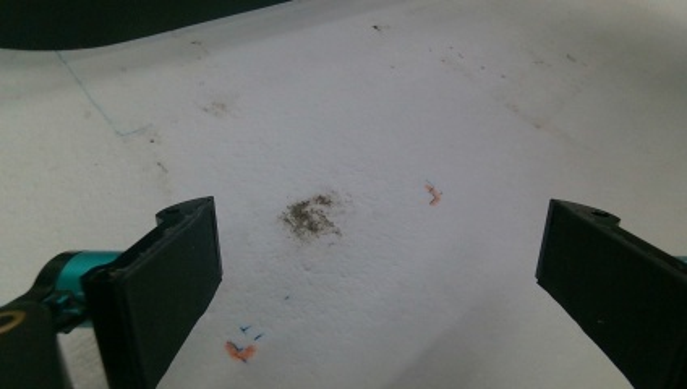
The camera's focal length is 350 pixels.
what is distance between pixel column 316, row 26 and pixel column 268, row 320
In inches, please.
7.3 inches or so.

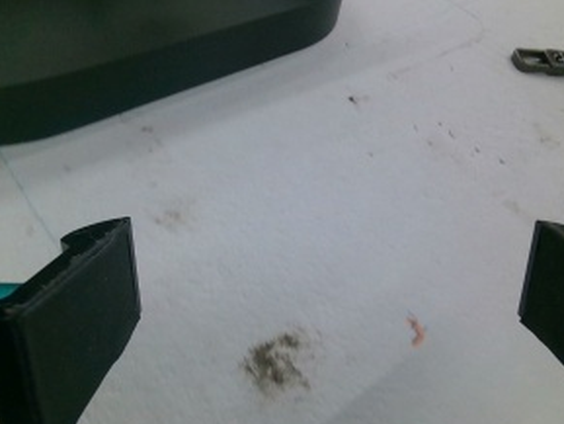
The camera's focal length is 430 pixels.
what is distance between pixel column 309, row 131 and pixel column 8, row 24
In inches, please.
7.2 inches or so.

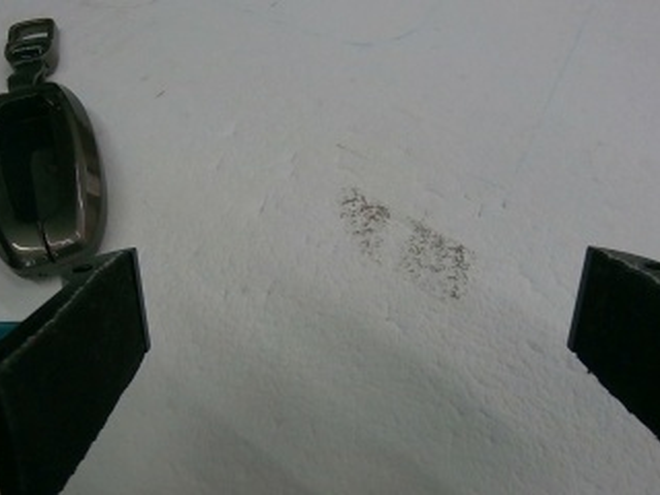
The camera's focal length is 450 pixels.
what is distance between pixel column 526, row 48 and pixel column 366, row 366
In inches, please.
7.1 inches or so.

